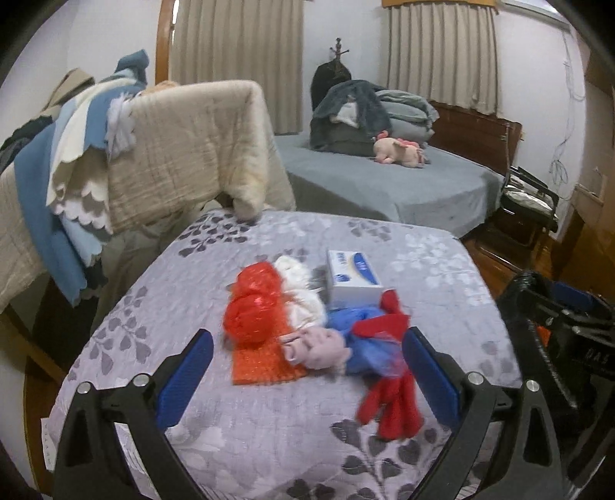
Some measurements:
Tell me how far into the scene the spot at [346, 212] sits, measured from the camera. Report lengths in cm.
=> About 78.5 centimetres
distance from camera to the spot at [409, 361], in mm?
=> About 102 millimetres
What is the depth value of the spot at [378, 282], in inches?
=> About 10.1 inches
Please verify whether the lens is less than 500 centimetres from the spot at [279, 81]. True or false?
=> True
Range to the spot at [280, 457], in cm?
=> About 14.5 centimetres
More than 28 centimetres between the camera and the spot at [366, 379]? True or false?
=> False
